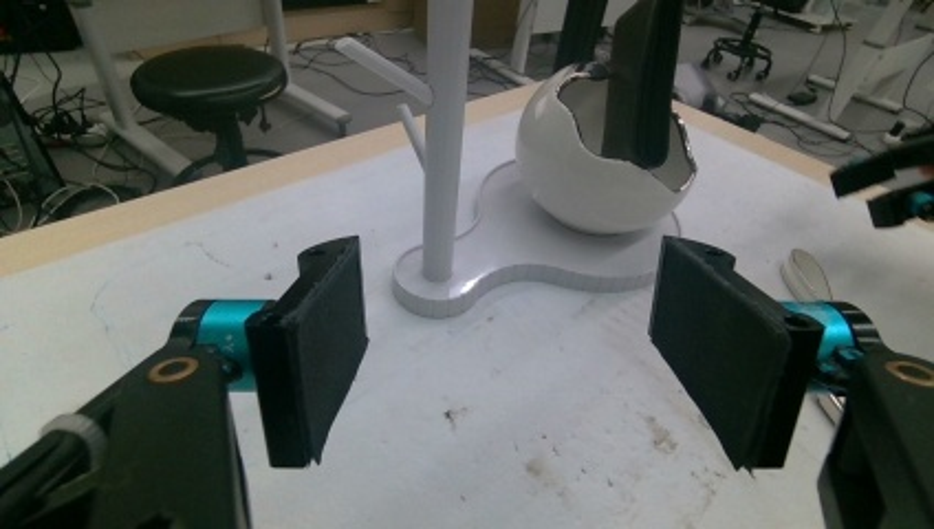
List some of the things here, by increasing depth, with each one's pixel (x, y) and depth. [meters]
1. white round bowl: [560, 133]; 0.312 m
2. white stand: [509, 239]; 0.356 m
3. black round stool: [210, 89]; 0.963 m
4. white stand: [875, 65]; 2.212 m
5. black office chair: [743, 47]; 2.808 m

